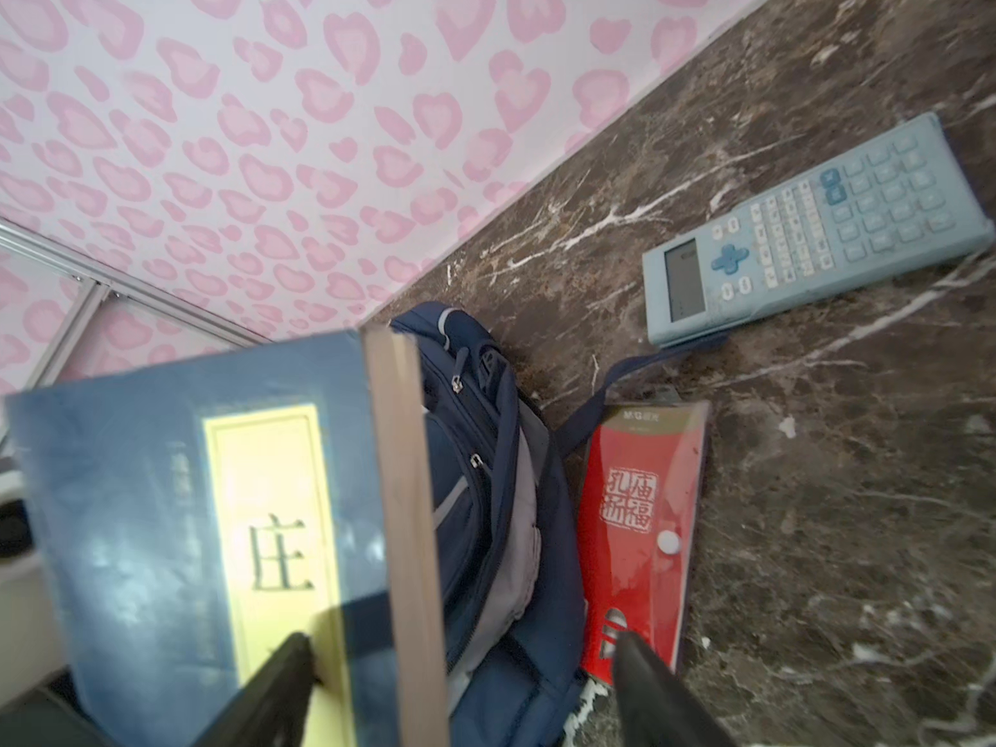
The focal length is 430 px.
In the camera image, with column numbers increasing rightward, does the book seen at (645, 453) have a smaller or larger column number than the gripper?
larger
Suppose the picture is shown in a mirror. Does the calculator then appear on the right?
no
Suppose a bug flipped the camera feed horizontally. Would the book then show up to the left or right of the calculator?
right
